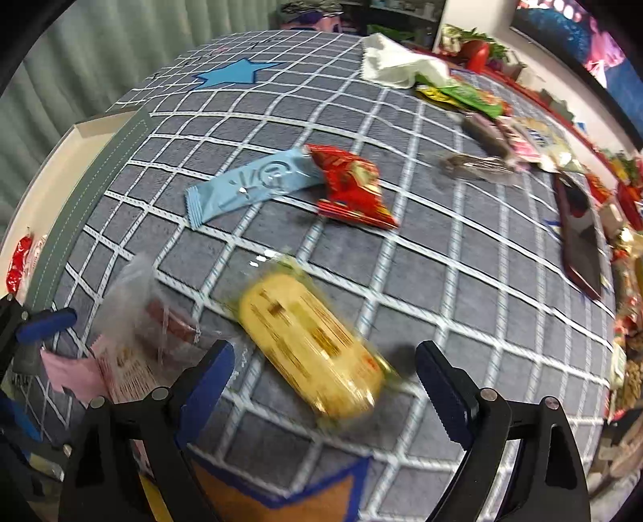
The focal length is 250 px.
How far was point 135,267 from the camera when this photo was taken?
12.2cm

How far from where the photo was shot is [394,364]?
0.11m

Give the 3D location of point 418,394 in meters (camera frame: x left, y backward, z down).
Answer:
(-0.045, -0.104, 0.058)

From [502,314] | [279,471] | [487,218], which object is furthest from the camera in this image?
[487,218]

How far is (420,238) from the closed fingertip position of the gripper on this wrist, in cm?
7.9

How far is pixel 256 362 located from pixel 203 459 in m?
0.06

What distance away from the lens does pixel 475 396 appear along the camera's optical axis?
66 millimetres

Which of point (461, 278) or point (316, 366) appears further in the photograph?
point (461, 278)

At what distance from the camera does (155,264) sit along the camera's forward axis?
0.405 ft

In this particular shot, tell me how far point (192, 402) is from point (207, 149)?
0.565ft

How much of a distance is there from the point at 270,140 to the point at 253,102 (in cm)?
6.8

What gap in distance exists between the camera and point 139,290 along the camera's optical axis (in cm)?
11.7

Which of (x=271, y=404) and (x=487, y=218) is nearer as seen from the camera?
(x=271, y=404)

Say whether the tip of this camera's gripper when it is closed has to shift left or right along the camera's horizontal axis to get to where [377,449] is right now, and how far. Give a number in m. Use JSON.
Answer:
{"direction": "right", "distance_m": 0.024}

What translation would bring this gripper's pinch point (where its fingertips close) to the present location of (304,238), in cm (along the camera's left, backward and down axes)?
(1.2, -0.2, -5.5)

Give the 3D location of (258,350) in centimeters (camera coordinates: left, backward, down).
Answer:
(3.1, -11.0, 3.6)

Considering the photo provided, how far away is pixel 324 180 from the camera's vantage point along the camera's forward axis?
145 millimetres

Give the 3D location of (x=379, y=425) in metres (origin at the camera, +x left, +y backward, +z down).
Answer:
(-0.026, -0.098, 0.071)

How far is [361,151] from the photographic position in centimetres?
15.9

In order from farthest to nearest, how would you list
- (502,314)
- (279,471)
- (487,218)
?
(487,218) → (502,314) → (279,471)

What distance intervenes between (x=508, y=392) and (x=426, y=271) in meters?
0.09

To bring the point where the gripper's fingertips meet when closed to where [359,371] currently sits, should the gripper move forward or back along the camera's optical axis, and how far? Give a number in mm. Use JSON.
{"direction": "back", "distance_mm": 32}

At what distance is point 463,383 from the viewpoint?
0.237 ft

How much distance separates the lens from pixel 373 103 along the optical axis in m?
0.19

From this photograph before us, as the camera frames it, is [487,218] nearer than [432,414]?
No

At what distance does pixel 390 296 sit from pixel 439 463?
0.10 m

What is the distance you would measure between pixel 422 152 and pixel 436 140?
0.03 metres
